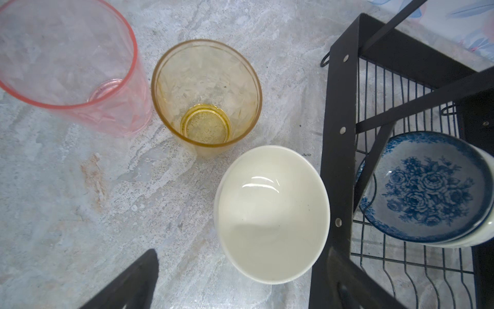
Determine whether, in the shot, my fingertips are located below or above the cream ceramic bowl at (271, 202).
In the shot, the fingertips are below the cream ceramic bowl at (271, 202).
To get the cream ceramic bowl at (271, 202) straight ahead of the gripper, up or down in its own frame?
You'd move down.
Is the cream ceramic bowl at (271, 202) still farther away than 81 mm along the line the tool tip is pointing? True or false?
true
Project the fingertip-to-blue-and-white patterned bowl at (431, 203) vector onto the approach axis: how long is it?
That'd be 97 mm.
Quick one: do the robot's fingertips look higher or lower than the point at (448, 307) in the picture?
The robot's fingertips are higher in the picture.
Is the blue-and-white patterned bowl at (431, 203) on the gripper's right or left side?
For the blue-and-white patterned bowl at (431, 203), it's right.
